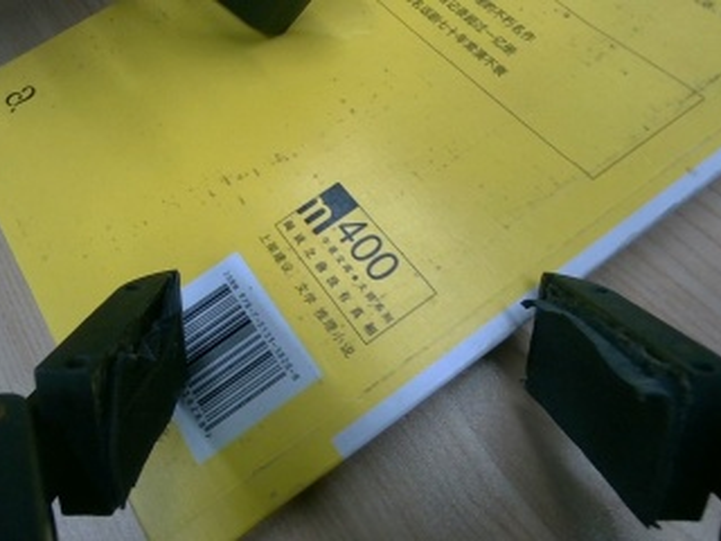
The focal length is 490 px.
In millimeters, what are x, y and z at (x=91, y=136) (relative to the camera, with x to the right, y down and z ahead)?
(-71, -36, 123)

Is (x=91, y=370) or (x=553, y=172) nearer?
(x=91, y=370)

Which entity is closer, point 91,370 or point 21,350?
point 91,370

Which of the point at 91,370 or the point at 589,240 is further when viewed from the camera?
the point at 589,240

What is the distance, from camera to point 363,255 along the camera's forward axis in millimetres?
95

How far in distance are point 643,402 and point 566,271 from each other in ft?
0.102

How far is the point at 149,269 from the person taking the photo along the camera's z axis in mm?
99

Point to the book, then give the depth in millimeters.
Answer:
(176, 145), 114 millimeters

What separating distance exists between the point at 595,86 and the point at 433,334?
76 mm

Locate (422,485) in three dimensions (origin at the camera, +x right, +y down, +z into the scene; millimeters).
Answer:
(13, 45, 105)

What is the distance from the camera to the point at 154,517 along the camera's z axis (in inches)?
3.11

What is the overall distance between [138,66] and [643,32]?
13.5 centimetres

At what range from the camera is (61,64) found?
0.465 feet

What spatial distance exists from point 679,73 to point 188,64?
124 mm

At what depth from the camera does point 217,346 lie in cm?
9.0

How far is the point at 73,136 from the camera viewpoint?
12.4 cm

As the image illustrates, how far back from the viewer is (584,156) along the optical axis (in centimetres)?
11.6

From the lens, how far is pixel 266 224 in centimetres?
9.9
